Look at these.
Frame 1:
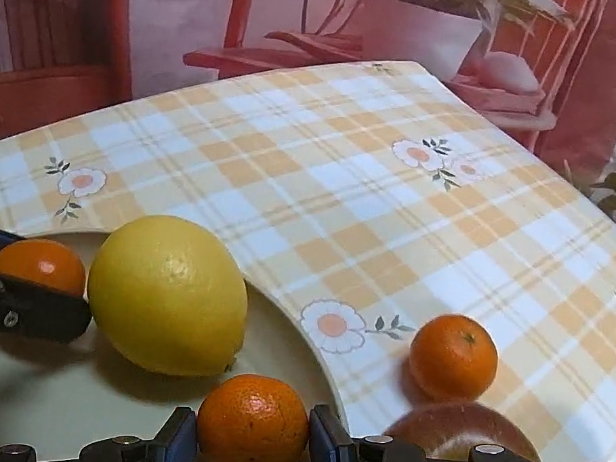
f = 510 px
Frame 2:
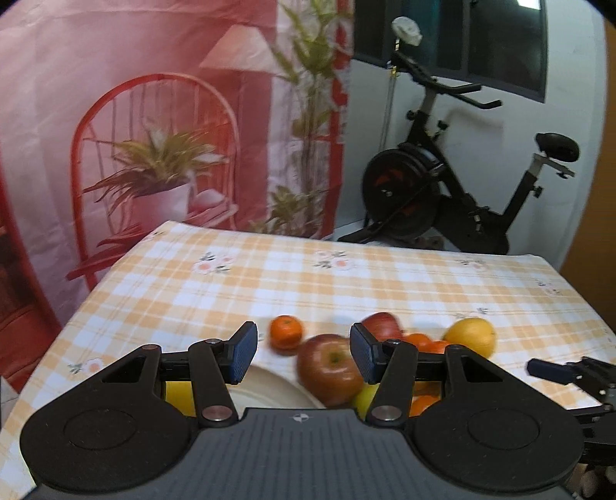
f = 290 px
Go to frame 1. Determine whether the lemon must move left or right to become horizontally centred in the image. right
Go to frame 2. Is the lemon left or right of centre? right
